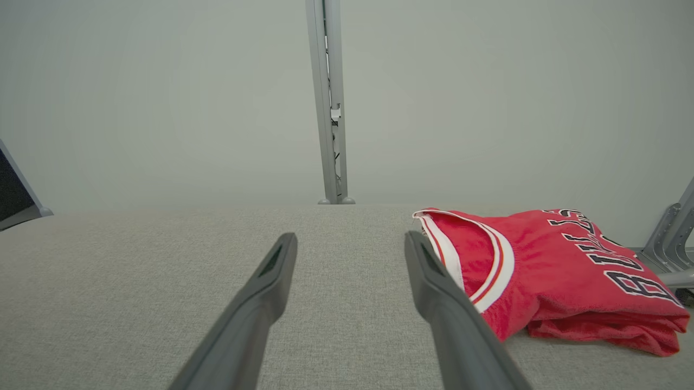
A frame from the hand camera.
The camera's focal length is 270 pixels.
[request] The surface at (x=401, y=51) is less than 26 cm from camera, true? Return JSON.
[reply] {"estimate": false}
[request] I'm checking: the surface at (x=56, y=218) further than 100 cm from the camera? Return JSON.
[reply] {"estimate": false}
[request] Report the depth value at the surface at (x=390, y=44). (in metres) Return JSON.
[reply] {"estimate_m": 0.609}
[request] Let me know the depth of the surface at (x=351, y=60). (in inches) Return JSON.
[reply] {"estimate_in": 24.8}
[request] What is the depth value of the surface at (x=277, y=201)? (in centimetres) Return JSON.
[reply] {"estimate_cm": 81.3}
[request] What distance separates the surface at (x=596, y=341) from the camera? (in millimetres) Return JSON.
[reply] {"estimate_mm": 233}
